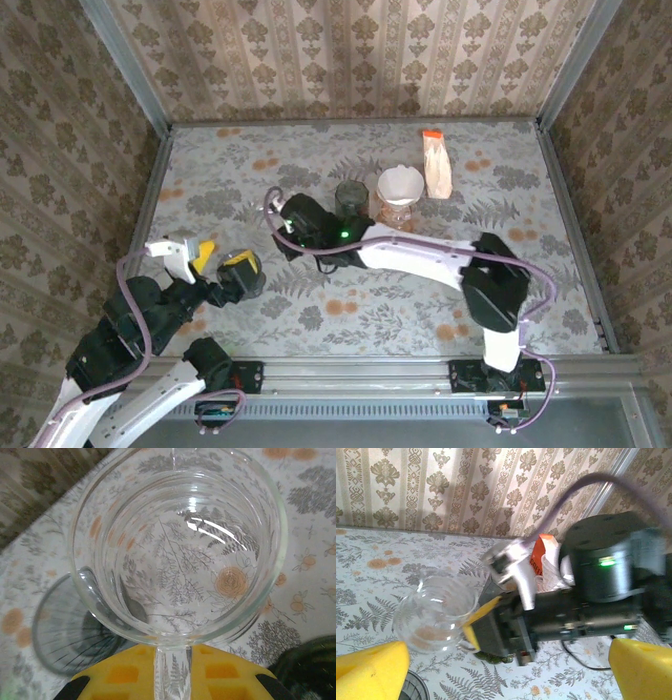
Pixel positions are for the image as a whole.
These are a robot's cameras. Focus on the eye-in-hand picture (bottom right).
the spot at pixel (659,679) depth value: 6.5 cm.
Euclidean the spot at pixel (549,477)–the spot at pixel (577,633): 71.6 cm.
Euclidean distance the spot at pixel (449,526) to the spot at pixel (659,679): 75.7 cm.
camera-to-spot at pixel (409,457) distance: 55.5 cm.
